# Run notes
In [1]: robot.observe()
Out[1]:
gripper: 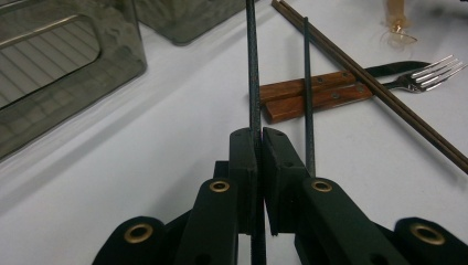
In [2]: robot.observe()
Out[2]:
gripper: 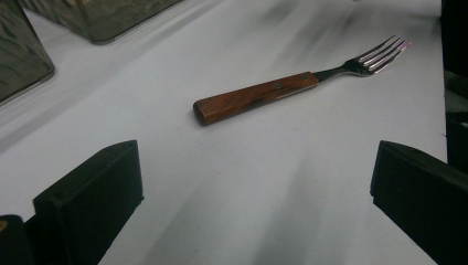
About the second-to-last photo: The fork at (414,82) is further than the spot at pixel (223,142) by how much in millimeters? 54
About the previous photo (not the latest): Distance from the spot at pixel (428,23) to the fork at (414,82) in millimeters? 140
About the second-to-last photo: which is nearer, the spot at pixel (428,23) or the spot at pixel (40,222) spot at pixel (40,222)
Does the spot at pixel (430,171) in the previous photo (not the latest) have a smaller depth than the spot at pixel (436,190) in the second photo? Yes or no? no
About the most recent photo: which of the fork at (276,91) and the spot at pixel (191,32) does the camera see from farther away spot at pixel (191,32)
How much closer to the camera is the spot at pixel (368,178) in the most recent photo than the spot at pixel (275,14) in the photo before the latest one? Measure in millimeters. 124
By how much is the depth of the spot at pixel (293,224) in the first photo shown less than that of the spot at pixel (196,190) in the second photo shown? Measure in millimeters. 51
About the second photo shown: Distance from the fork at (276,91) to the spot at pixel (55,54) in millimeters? 166
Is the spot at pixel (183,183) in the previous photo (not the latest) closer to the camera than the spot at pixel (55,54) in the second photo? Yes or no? yes
